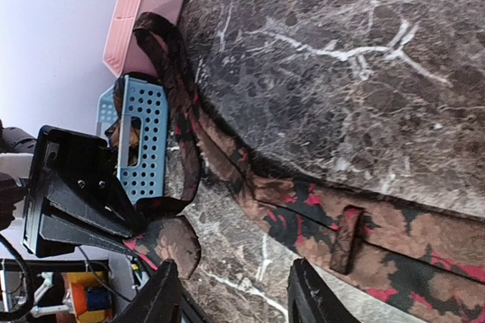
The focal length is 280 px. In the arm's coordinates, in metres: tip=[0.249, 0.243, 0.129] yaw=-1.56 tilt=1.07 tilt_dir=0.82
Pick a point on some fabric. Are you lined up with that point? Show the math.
Fabric: at (431, 261)
Going straight down, the gripper lands at: (378, 228)
Gap right in the picture: about 0.038 m
Gap up in the picture: about -0.021 m
Picture right, in the arm's axes = (cos(yaw), sin(yaw)) = (cos(-1.56), sin(-1.56)) = (0.011, -1.000)
Picture up, in the arm's axes = (-sin(yaw), cos(yaw)) = (1.000, 0.011)
Move = gap right * picture right + gap up * picture up = 0.038 * (0.011, -1.000) + (-0.021) * (1.000, 0.011) = (-0.021, -0.038) m
New position = tip + move = (0.249, 0.243) + (-0.021, -0.038) = (0.228, 0.205) m
Distance to move = sqrt((-0.021)^2 + (-0.038)^2) = 0.043 m
Lined up (within 0.02 m)? 0.043 >= 0.02, so no
